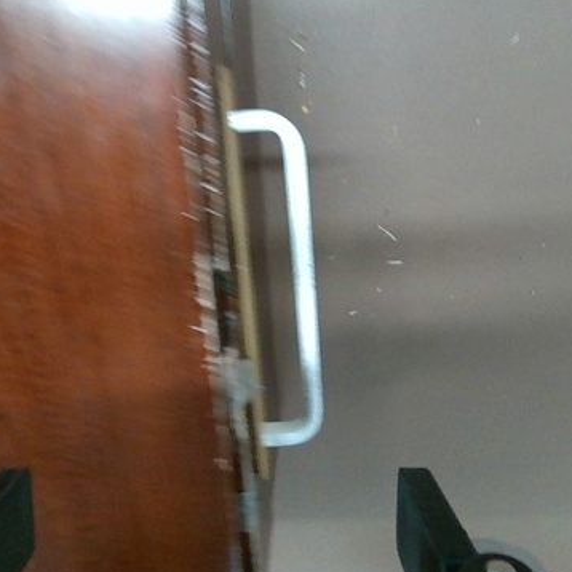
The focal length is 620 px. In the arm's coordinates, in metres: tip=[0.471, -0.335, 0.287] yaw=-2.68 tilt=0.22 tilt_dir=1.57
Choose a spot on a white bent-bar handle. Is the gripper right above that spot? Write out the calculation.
White bent-bar handle: pixel (288, 432)
Going straight down, the gripper lands at: (281, 227)
Offset right in the image: about 0.010 m
Offset up in the image: about -0.085 m
Image right, in the arm's axes = (cos(yaw), sin(yaw)) = (cos(-2.68), sin(-2.68)) = (-0.895, -0.445)
Image up, in the arm's axes = (-sin(yaw), cos(yaw)) = (0.445, -0.895)
Move = offset right * image right + offset up * image up = 0.010 * (-0.895, -0.445) + (-0.085) * (0.445, -0.895) = (-0.047, 0.072) m
Target = tip + move = (0.471, -0.335) + (-0.047, 0.072) = (0.424, -0.263) m
Distance to move = sqrt((-0.047)^2 + 0.072^2) = 0.086 m
Lined up (within 0.02 m)? 0.086 >= 0.02, so no
